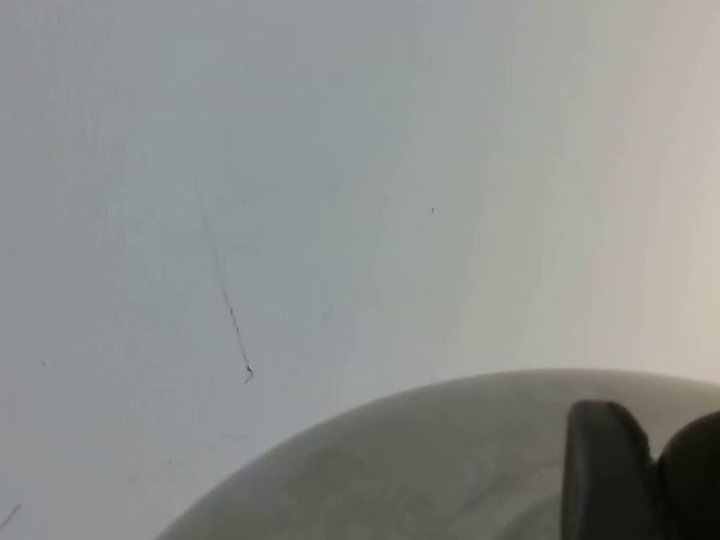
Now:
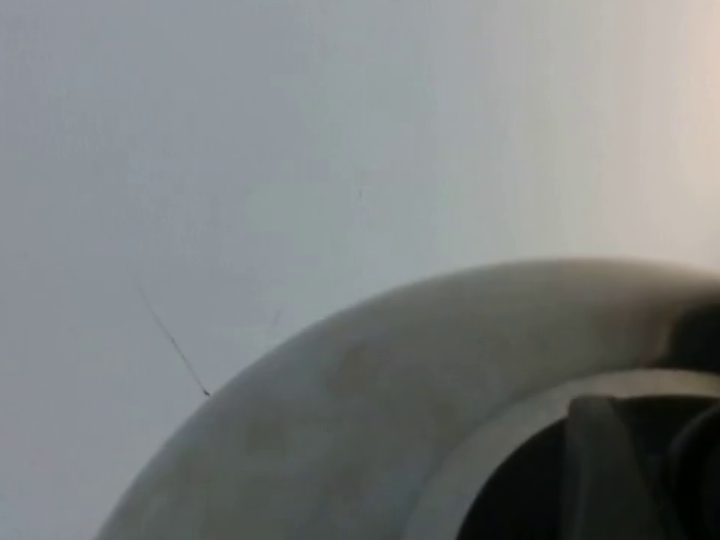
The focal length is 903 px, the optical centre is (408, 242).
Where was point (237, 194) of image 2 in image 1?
[348, 213]
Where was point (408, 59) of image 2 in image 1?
[530, 121]
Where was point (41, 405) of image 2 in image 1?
[128, 371]
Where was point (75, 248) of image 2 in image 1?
[195, 231]
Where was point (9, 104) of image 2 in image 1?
[175, 87]
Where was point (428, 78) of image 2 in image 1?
[543, 143]
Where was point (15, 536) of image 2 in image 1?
[73, 491]
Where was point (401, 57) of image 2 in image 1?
[523, 118]
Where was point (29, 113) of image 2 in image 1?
[189, 99]
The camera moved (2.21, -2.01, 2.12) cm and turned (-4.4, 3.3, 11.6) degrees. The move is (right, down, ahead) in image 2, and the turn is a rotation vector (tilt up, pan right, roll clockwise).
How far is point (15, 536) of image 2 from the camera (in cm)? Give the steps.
Match in image 1: (73, 491)
Lens distortion: small
With the camera's turn undone = (73, 491) rotated by (4.4, -3.3, -11.6) degrees = (71, 490)
Shift in x = 71 - 15 = 56 px
Pixels from centre = 71 - 408 = -337 px
Depth = (focal length × move right - pixels from centre × move ahead) / shift = (903 × 2.21 - (-337) × 2.12) / 56 = (1995.63 - (-714.44)) / 56 = 2710.07 / 56 = 48.4 cm
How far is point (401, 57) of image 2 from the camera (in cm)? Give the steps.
Match in image 1: (523, 118)
Lens distortion: small
With the camera's turn undone = (523, 118) rotated by (4.4, -3.3, -11.6) degrees = (438, 32)
Shift in x = 438 - 401 = 37 px
Pixels from centre = 438 - 408 = 30 px
Depth = (focal length × move right - pixels from centre × move ahead) / shift = (903 × 2.21 - 30 × 2.12) / 37 = (1995.63 - 63.6) / 37 = 1932.03 / 37 = 52.2 cm
